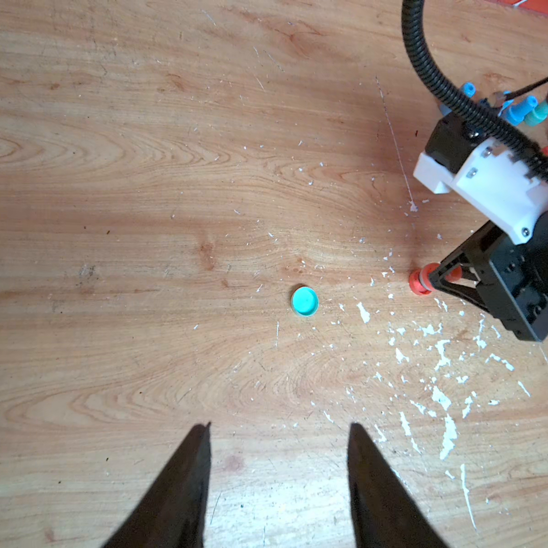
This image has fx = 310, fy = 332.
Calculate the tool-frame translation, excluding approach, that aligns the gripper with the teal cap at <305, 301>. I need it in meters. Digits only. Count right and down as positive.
[+0.030, +0.076]

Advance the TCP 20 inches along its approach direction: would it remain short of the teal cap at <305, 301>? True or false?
False.

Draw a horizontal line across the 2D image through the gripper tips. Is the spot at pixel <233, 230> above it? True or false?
True.

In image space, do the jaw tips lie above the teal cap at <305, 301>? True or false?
False.

